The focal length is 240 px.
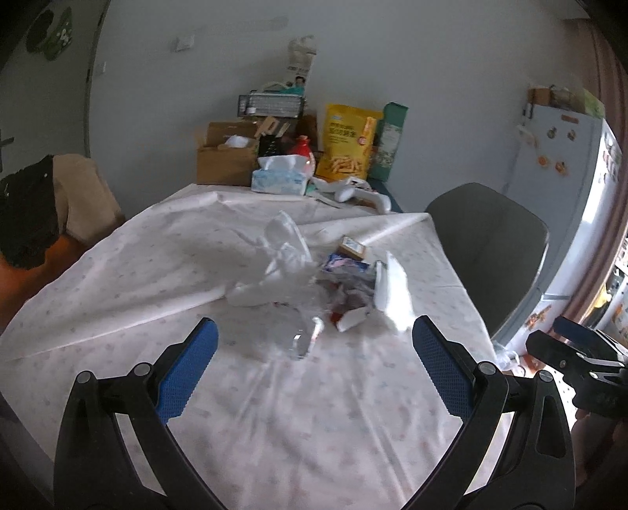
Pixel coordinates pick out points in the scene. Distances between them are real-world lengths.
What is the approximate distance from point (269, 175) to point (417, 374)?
53.9cm

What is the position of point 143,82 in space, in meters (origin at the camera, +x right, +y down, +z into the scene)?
(-0.933, -0.925, 0.814)

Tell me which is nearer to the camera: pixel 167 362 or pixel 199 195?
pixel 167 362

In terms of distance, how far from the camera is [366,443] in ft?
0.520

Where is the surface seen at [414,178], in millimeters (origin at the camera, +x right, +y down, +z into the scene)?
(476, -343, 1034)

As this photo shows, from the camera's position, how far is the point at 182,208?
469 mm

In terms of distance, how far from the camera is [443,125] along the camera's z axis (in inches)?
34.94

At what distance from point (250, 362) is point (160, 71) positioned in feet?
4.621

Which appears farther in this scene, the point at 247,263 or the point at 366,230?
the point at 366,230

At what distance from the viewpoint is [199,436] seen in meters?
0.141

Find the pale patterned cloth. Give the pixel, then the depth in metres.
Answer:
(137,274), 0.281 metres

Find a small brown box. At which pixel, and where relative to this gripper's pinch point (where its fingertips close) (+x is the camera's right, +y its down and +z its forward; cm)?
(352,247), offset (6.1, -4.1, 24.9)

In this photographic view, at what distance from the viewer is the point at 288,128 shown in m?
0.880

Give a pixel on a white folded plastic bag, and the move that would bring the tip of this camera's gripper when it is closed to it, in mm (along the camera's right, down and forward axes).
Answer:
(394, 292), offset (89, 10, 121)

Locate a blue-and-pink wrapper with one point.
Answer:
(345,265)

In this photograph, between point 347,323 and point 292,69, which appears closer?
point 347,323

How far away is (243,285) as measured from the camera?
28.5 centimetres

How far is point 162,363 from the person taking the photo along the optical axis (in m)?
0.067

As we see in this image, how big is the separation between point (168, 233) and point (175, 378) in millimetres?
392

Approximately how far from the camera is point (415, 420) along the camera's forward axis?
0.178 m

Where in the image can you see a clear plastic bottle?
(304, 337)

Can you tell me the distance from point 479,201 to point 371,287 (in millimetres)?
673
